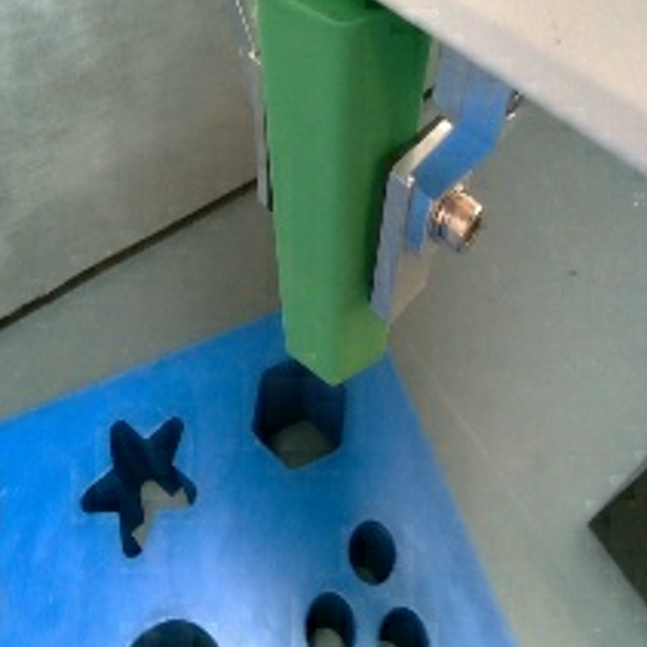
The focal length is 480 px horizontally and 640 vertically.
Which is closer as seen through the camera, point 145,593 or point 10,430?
point 145,593

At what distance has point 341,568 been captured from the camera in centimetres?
18.1

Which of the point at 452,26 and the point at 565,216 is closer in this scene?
the point at 452,26

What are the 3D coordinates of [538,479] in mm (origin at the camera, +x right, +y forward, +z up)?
(112, 253, -61)

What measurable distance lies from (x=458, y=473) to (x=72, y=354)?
224 mm

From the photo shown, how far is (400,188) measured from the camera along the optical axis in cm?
11.1

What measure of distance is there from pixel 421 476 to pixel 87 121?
247 millimetres

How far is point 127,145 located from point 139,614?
0.215m

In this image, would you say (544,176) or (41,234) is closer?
(41,234)

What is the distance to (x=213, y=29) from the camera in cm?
31.2

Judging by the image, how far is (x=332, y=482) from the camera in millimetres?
196

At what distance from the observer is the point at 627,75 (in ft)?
0.211

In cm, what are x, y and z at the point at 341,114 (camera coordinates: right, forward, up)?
(0.4, 10.5, 3.4)

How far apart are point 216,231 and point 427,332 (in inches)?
5.80

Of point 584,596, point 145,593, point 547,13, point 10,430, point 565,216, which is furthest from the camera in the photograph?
point 565,216

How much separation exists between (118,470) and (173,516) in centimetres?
3.3

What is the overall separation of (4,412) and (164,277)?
0.347ft

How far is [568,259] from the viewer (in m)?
0.324

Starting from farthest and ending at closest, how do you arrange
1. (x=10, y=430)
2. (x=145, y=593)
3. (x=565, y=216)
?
(x=565, y=216), (x=10, y=430), (x=145, y=593)

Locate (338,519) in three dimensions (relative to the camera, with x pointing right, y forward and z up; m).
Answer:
(0.006, 0.189, -0.058)

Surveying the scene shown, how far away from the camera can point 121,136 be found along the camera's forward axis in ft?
0.969

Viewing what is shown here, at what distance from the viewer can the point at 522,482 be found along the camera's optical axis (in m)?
0.252

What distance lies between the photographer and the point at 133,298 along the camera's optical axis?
0.295 metres
